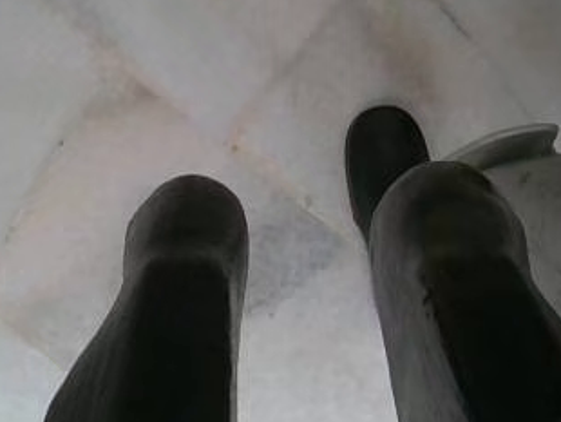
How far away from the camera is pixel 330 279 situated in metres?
0.615

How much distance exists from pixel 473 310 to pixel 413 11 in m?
0.548

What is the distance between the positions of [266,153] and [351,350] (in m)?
0.179

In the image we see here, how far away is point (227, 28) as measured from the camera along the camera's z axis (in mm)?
590

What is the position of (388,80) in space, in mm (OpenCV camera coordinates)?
(86, -105, 593)

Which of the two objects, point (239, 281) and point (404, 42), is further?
point (404, 42)

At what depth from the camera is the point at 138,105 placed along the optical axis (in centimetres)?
59.9

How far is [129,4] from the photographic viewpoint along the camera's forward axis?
589 millimetres

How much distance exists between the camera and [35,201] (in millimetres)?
613

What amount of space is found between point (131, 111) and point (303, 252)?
0.183 meters

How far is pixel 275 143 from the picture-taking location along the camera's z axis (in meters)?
0.601

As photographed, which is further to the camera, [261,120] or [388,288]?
[261,120]

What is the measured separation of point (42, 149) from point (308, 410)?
31.2 cm

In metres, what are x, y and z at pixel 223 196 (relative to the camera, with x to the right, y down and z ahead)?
(-0.008, -0.002, 0.098)

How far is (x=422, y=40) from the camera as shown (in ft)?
1.930

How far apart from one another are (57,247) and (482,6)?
0.399 meters

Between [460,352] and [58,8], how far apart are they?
58.6 cm

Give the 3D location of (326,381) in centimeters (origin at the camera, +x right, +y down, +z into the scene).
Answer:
(3.8, 14.2, 62.7)

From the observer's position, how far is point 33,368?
633 mm

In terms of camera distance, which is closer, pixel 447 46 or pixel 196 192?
pixel 196 192

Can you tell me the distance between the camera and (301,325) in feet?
2.038
